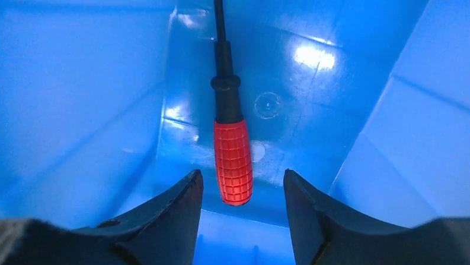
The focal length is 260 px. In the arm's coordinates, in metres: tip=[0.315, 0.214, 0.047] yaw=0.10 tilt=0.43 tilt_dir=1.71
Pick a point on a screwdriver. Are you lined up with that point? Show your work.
Screwdriver: pixel (233, 160)
Where the gripper would land: (244, 164)
Gap right in the picture ≈ -0.007 m
Gap up in the picture ≈ 0.003 m
Picture right, in the arm's axes = (cos(yaw), sin(yaw)) = (cos(0.10), sin(0.10)) = (0.995, 0.100)
Picture up, in the arm's axes = (-sin(yaw), cos(yaw)) = (-0.100, 0.995)
Move = gap right · picture right + gap up · picture up = -0.007 · (0.995, 0.100) + 0.003 · (-0.100, 0.995) = (-0.007, 0.002) m
Goal = tip + move = (0.315, 0.214) + (-0.007, 0.002) = (0.308, 0.216) m
Distance to move = √((-0.007)² + 0.002²) = 0.007 m
Lined up (within 0.02 m)? 0.007 < 0.02, so yes
